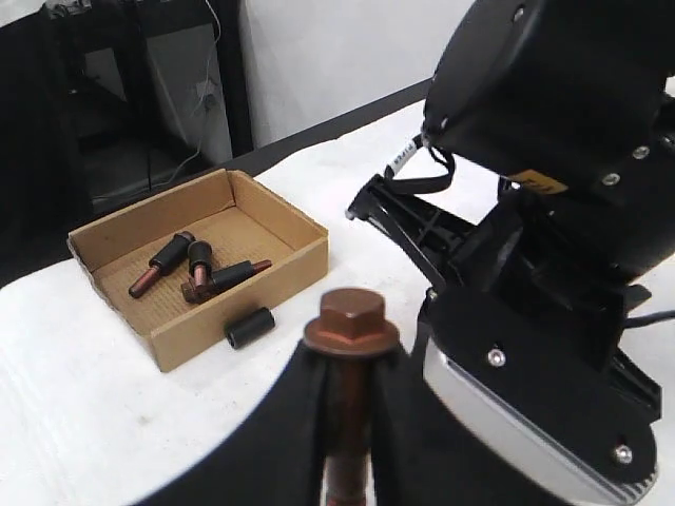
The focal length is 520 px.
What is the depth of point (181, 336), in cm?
35.5
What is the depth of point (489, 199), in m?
0.520
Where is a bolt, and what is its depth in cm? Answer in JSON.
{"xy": [496, 357], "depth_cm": 14.9}
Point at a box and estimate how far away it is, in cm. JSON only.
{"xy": [228, 210], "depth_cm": 51.5}
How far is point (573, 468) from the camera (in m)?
0.138
